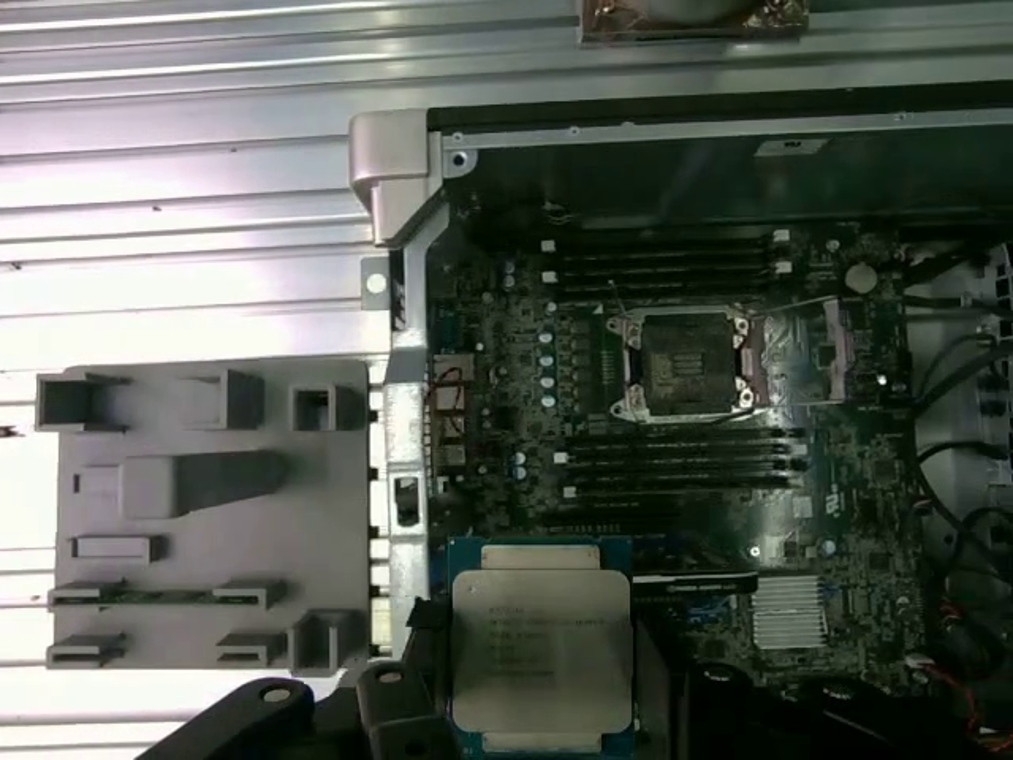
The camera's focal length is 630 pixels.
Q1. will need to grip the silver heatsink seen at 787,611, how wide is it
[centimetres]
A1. 4.4

